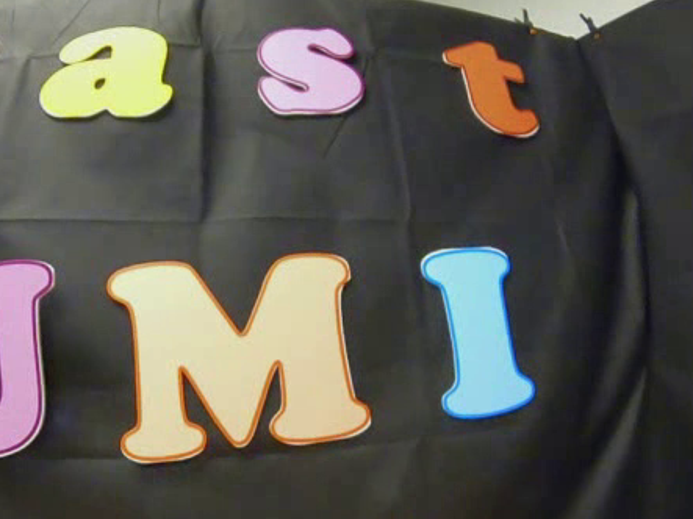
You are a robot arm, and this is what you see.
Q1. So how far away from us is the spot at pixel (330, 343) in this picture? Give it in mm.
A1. 643

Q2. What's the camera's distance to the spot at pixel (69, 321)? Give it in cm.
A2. 55.8

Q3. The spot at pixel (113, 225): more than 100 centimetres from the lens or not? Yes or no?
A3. no

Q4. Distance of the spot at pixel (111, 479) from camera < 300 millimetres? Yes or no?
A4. no

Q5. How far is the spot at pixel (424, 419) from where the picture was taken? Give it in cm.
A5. 64.9

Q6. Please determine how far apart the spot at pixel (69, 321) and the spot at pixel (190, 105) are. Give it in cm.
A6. 40.3

